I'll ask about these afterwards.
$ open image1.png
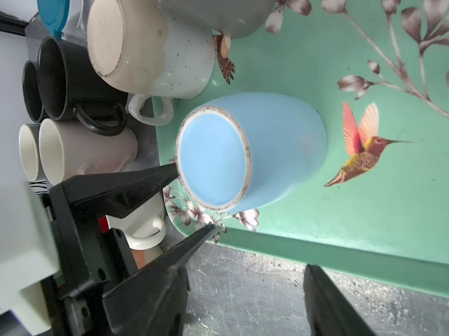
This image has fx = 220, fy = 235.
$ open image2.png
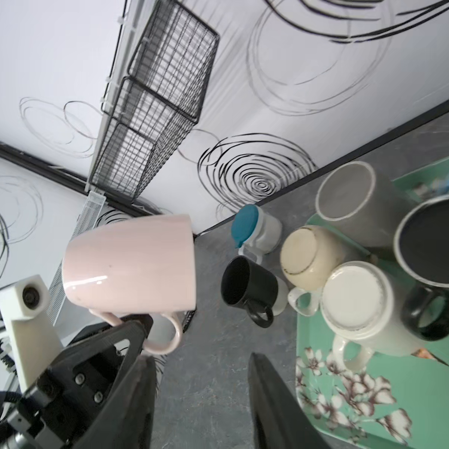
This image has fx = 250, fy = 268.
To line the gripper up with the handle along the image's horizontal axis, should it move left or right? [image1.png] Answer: left
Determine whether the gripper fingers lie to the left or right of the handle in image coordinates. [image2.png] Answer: left
